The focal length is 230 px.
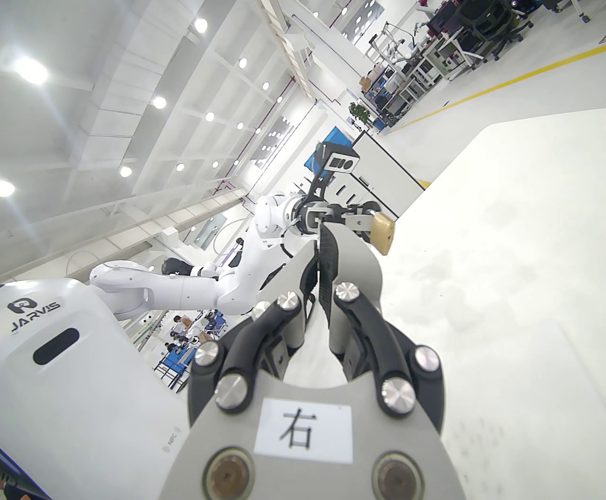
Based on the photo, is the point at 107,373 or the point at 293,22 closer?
the point at 107,373

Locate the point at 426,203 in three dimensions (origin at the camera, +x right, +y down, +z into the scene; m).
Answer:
(0.308, -0.081, 0.576)

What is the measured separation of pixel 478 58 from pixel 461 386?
17.293ft

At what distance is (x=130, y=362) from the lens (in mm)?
377

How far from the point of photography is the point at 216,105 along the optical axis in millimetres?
4499

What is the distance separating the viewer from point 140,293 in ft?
1.794

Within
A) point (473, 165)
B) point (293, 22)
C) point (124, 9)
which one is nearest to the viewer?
point (473, 165)

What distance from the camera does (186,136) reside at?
4330 mm

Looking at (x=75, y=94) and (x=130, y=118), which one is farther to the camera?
(x=130, y=118)

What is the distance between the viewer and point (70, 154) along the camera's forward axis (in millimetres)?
2689

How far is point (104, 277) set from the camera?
1.627 ft

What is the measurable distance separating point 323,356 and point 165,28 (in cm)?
407.3

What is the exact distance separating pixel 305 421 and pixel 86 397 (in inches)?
17.74

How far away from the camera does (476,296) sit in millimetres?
298

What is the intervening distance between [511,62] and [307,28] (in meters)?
4.263

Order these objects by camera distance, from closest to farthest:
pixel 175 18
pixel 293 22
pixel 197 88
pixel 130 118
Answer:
pixel 175 18 → pixel 130 118 → pixel 197 88 → pixel 293 22

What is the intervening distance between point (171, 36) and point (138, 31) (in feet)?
1.569

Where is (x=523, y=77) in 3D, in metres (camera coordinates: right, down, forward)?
(2.141, -1.560, 2.043)

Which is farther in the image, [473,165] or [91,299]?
[473,165]

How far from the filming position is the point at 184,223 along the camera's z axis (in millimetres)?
5328

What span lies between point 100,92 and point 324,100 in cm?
503.7

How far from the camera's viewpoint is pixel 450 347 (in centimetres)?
28.3

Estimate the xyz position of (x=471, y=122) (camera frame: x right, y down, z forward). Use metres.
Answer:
(1.819, -1.242, 2.425)
